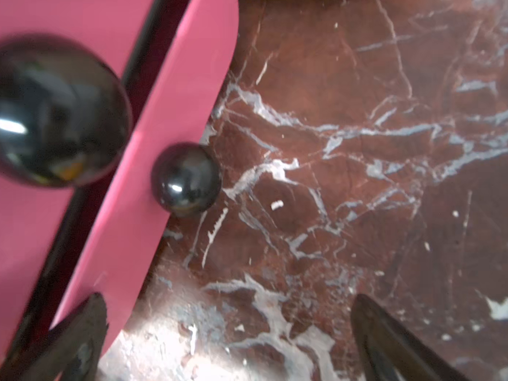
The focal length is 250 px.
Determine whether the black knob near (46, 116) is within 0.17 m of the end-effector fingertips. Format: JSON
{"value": true}
